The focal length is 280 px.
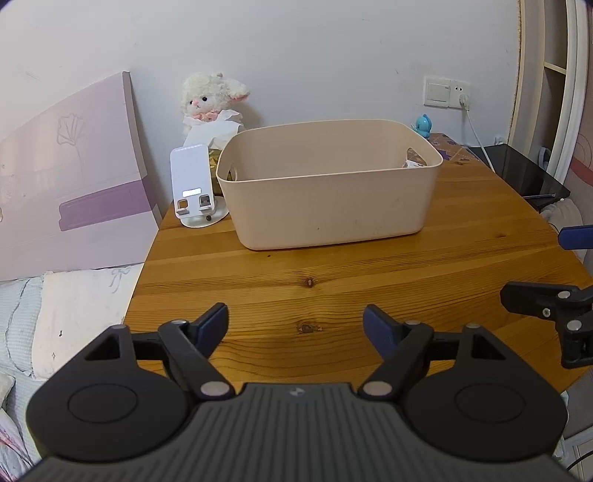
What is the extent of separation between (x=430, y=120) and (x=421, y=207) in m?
0.456

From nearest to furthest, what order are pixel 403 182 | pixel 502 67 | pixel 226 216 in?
pixel 403 182
pixel 226 216
pixel 502 67

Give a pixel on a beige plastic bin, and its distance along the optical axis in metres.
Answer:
(334, 192), 0.309 metres

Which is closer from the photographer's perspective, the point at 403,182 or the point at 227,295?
the point at 403,182

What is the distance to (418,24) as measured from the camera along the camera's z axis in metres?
0.511

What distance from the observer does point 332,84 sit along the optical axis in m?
0.626

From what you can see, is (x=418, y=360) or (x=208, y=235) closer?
(x=418, y=360)

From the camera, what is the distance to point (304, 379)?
0.803ft

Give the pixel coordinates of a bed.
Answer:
(56, 304)

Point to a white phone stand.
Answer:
[195,187]

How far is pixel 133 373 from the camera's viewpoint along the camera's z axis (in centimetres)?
5.9

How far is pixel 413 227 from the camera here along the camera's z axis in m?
0.366

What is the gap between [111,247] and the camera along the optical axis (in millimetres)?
718

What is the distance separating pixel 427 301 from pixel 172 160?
42.8 cm

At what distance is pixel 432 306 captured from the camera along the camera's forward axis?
11.48 inches

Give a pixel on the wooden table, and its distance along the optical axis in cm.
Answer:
(334, 281), 33.6 cm

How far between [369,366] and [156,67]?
30.07 inches

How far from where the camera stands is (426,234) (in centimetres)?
38.5

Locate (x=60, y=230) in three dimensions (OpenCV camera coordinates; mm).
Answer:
(-776, -38, 658)

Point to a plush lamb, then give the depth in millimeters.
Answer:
(211,103), 528 millimeters

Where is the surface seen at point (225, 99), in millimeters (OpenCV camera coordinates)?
(-160, -316, 542)

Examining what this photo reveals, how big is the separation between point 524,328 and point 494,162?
61.7 centimetres
